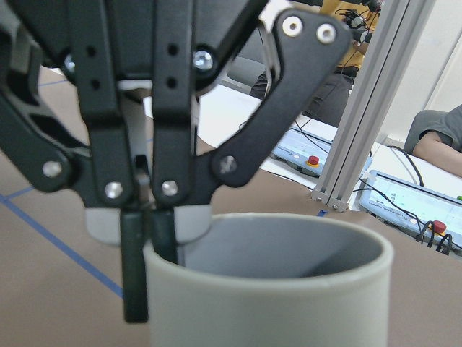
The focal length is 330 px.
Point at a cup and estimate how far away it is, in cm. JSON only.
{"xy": [215, 303], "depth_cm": 8.4}
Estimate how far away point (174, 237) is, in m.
0.105
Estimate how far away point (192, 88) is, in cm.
9.5
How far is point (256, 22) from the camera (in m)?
0.097
